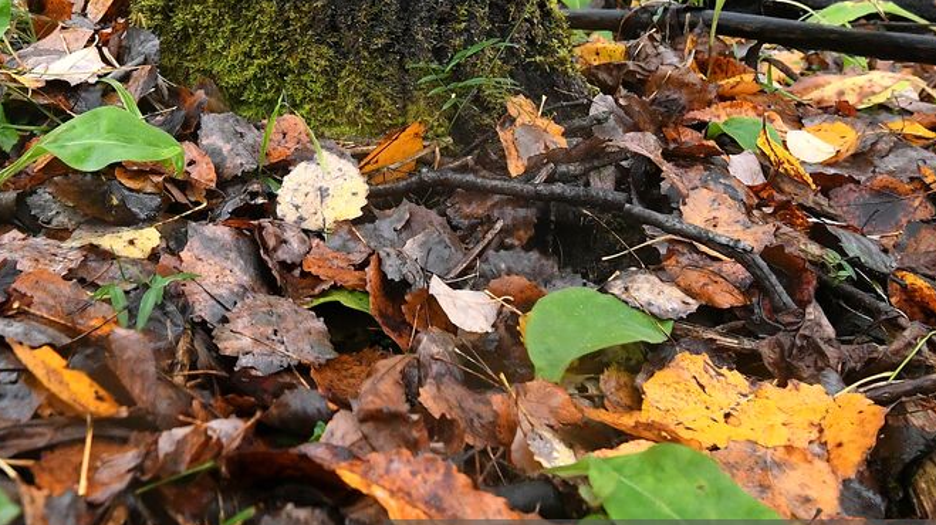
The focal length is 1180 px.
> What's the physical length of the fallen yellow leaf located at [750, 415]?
about 127 mm
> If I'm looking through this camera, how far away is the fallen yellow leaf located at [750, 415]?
about 526 mm
